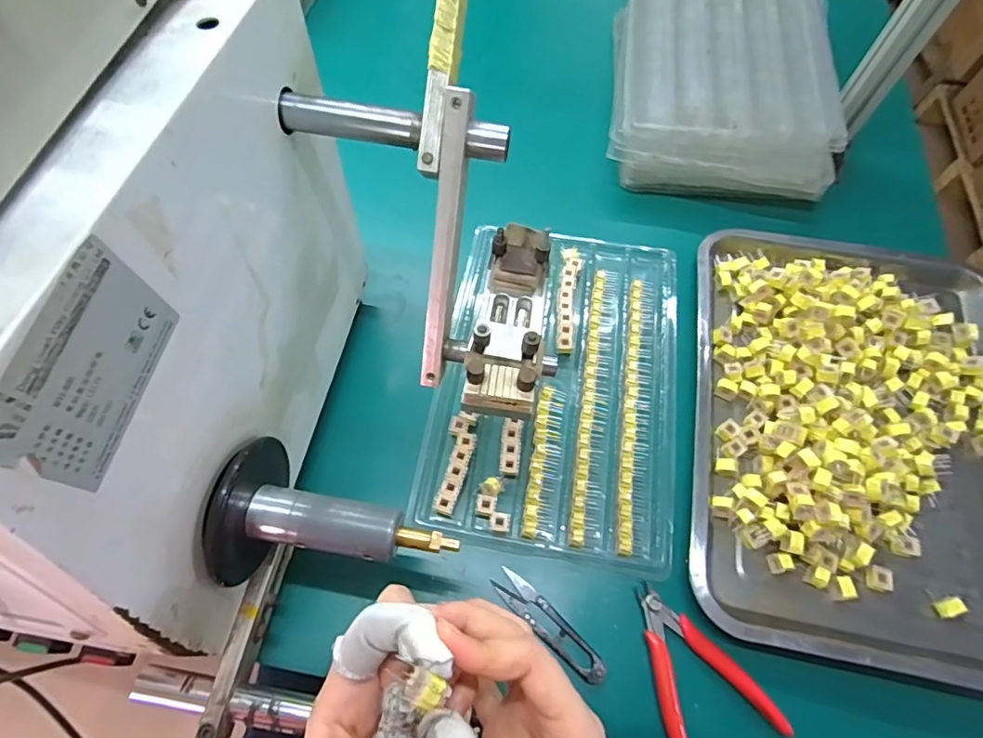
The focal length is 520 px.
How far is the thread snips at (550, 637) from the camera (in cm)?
39.4
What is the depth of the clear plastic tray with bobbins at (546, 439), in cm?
49.0
